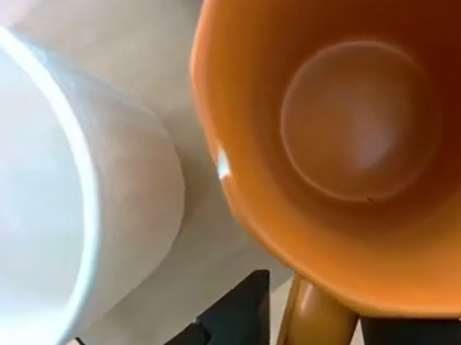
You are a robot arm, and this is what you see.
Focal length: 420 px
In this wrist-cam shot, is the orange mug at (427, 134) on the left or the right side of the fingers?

right

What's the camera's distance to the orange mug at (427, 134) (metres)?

0.134

